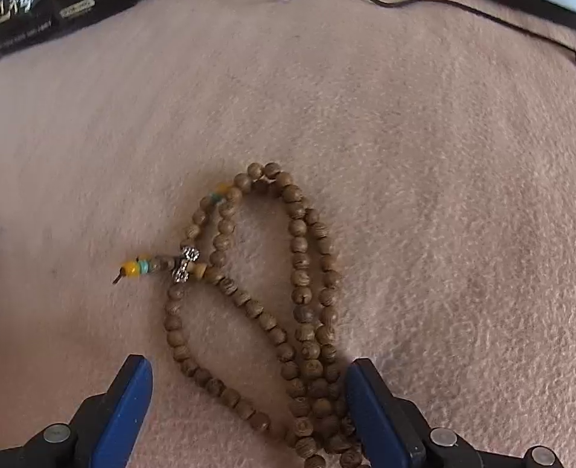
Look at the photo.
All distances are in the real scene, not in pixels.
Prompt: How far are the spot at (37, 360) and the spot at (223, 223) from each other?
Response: Approximately 116 mm.

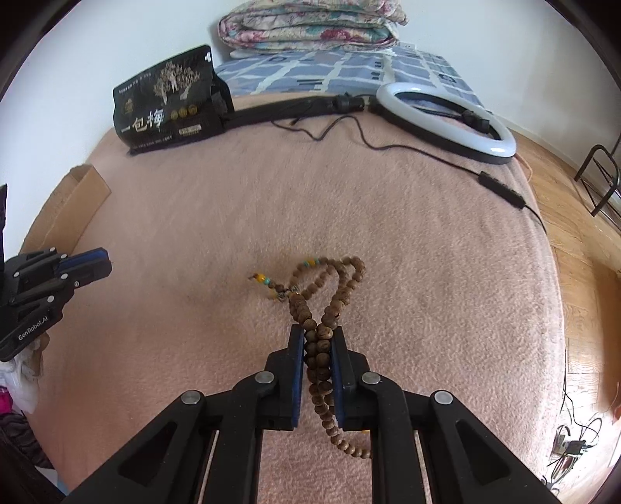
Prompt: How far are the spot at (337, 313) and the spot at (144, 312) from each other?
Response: Approximately 171 mm.

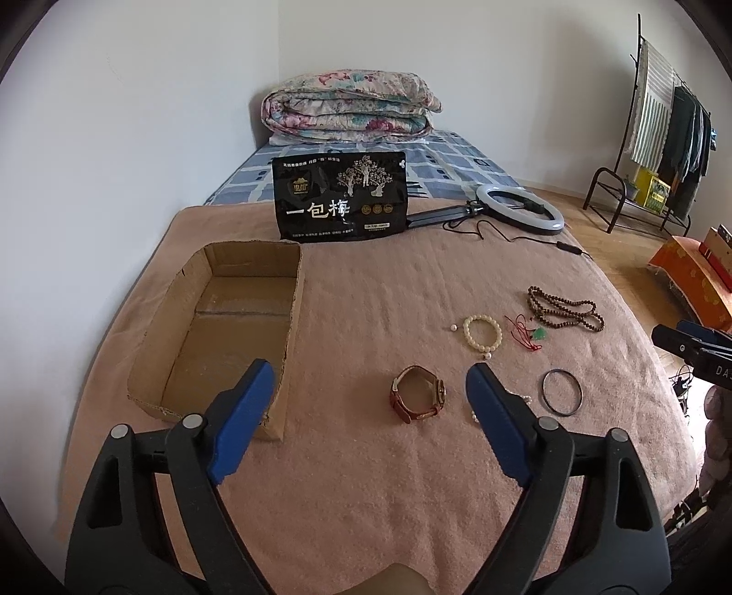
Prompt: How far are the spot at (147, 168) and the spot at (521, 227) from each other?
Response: Approximately 824 mm.

